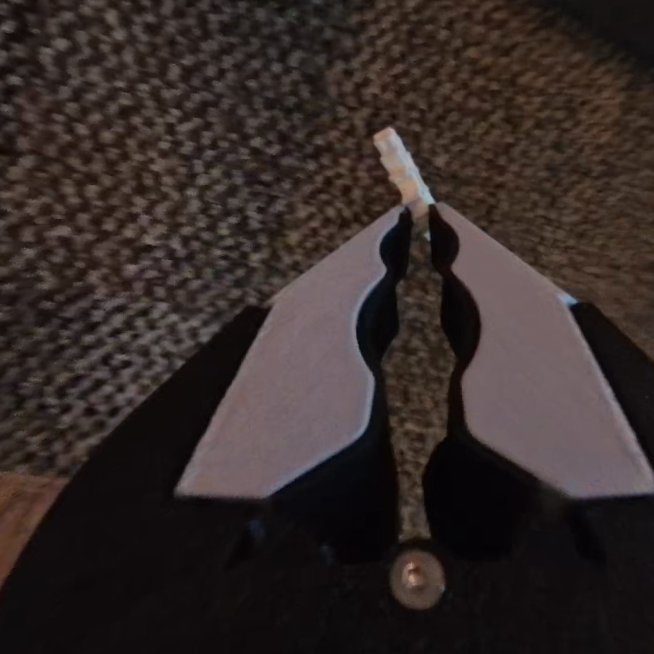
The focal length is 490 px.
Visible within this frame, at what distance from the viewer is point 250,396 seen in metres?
0.083

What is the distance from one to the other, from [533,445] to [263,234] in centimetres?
10.4

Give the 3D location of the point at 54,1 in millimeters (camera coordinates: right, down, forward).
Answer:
(-65, -81, 129)

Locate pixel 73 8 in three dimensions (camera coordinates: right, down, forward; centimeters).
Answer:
(-6.2, -8.1, 13.0)

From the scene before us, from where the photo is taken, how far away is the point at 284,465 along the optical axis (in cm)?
7.2

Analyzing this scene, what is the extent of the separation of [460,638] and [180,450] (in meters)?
0.044

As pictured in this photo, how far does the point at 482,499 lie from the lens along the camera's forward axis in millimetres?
72

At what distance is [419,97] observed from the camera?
0.144 m

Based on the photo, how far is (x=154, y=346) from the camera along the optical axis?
0.160 m

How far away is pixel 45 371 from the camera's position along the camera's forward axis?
15.9 cm

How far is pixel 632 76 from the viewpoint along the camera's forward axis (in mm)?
147

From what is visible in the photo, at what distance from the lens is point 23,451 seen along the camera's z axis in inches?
6.48

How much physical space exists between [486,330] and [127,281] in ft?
0.352

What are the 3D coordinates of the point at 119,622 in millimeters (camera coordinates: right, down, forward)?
(-19, 28, 59)

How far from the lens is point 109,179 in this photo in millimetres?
141
